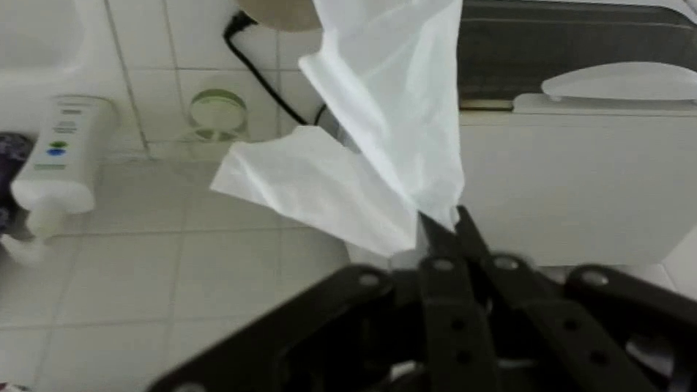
How far into the scene is the surface at (126, 214), counting from the camera?
63.0 cm
How far into the scene is the surface at (258, 264), counting from the camera?
59.9 cm
How far into the scene is the surface at (40, 378), counting from the camera?
50.4 cm
How far into the scene is the surface at (96, 257), counting from the camera?
58.9 cm
